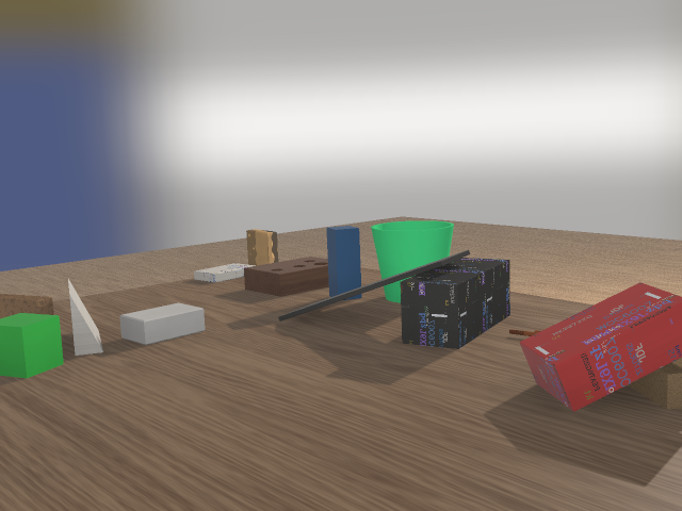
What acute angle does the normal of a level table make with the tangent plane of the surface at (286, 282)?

Approximately 0 deg

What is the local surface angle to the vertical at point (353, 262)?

Approximately 0 deg

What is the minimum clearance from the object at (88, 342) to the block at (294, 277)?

Approximately 0.204 metres

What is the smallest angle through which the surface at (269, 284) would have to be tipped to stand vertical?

Approximately 0 deg

